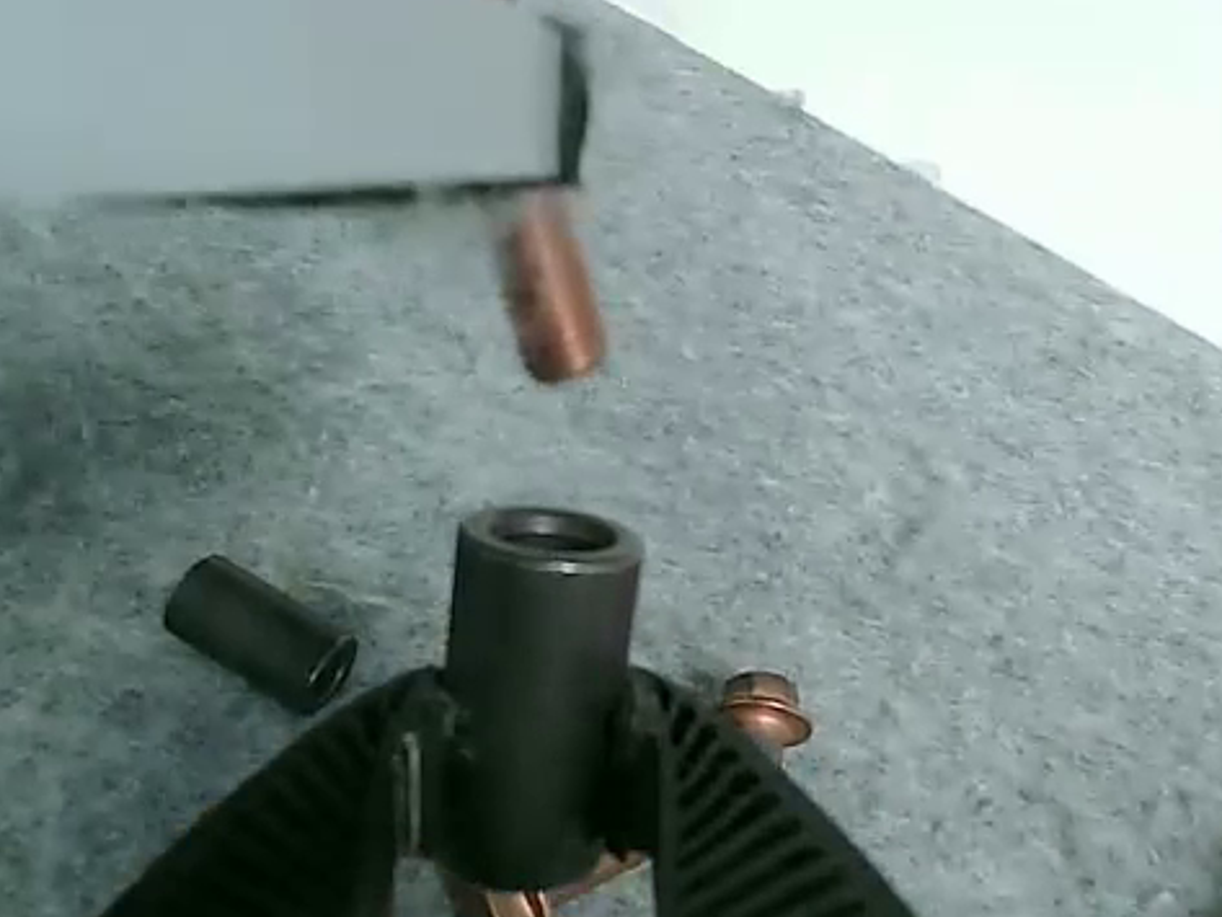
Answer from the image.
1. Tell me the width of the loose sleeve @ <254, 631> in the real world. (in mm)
17 mm
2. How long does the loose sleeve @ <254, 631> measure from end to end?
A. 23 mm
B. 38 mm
B. 38 mm
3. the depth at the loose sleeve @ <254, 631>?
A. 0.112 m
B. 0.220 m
B. 0.220 m
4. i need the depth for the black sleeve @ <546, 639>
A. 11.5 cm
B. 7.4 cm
A. 11.5 cm
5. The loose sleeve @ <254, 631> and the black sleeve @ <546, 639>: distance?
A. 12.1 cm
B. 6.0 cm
A. 12.1 cm
